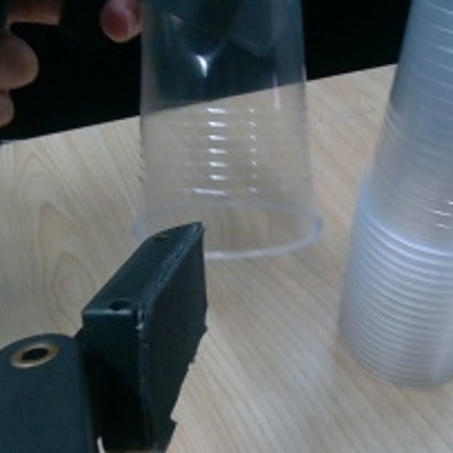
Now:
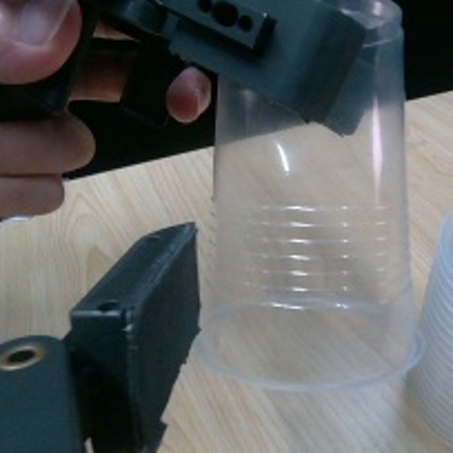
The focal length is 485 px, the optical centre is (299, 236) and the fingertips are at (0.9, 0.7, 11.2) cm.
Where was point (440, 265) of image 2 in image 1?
[362, 212]
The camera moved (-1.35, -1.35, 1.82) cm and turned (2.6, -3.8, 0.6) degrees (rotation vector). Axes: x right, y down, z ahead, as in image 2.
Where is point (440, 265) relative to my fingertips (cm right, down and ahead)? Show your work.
Match in image 1: (362, 212)
Lens distortion: small
Corrected for the turn = (362, 212) rotated by (-2.6, 3.8, -0.6) degrees = (395, 233)
Shift in x = 395 − 440 = -45 px
Pixels from centre = 395 − 299 = 96 px
Depth = (focal length × move right − pixels from centre × move ahead) / shift = (485 × (-1.35) − 96 × 1.82) / (-45) = (-654.75 − 174.72) / (-45) = -829.47 / (-45) = 18.4 cm
Right of the camera = (x − centre x) × depth / focal length = (440 − 299) × 18.4 / 485 = 5.3 cm
Down from the camera = (y − centre y) × depth / focal length = (265 − 236) × 18.4 / 485 = 1.1 cm
From the fingertips = (right, down, depth) − fingertips = (5.3, 1.1, 18.4) − (0.9, 0.7, 11.2) = (4.4, 0.4, 7.2) cm
If I closed now, would that point be between the fingertips? no
